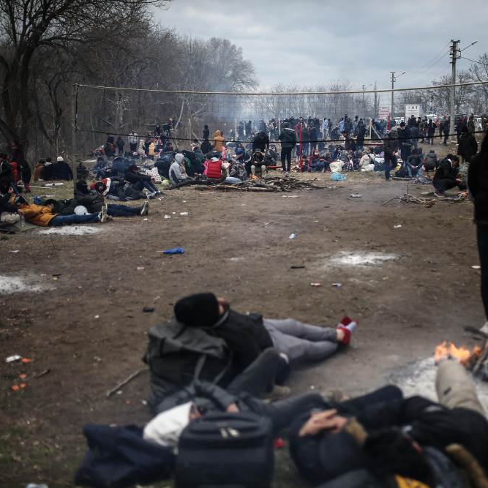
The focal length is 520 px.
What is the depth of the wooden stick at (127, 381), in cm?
389.9
